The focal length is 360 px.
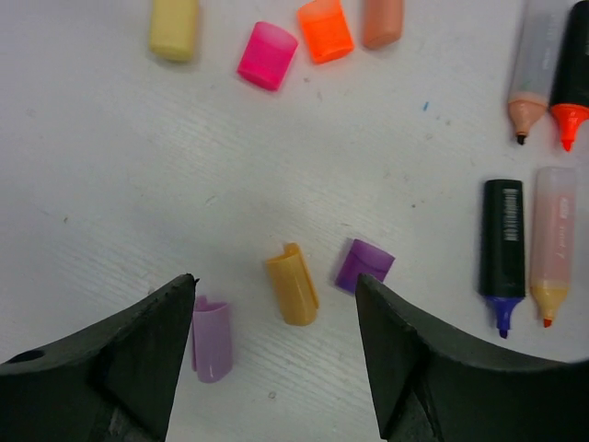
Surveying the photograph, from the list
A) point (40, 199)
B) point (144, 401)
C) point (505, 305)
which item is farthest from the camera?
point (505, 305)

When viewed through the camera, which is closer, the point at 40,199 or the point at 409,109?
the point at 40,199

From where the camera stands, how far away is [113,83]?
0.657 feet

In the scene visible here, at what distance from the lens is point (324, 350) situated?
21.5 cm

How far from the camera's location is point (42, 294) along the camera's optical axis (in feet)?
0.64

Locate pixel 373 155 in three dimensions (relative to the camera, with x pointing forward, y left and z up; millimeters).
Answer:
(221, -45, 42)

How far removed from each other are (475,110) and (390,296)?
169mm

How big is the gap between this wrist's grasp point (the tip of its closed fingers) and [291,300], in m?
0.05

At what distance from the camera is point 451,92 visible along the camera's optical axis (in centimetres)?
22.8

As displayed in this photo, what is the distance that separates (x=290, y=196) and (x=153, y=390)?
0.13 meters

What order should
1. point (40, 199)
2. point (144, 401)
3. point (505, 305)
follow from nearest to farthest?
point (144, 401), point (40, 199), point (505, 305)

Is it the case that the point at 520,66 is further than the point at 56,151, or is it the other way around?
the point at 520,66

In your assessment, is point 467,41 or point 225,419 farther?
point 467,41

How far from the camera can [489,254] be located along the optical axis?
0.723ft

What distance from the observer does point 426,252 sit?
225 mm

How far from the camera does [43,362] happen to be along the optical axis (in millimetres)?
67

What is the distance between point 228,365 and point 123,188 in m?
0.12

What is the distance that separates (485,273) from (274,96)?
0.17 m

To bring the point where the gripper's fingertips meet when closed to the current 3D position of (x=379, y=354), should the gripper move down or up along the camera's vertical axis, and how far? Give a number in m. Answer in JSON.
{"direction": "down", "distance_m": 0.018}

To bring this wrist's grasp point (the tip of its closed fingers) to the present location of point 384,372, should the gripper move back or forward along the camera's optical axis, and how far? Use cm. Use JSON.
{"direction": "back", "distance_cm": 3.7}

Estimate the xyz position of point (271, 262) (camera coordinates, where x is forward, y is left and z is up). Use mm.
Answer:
(196, 15, -21)

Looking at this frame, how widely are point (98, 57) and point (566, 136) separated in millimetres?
289

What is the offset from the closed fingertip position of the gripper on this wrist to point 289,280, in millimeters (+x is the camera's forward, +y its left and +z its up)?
(45, -2, -6)

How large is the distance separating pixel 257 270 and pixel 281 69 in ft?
0.38

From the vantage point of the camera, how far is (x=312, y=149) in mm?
216

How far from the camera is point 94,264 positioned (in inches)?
7.79

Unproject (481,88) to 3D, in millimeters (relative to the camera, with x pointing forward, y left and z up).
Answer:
(231, -118, 88)
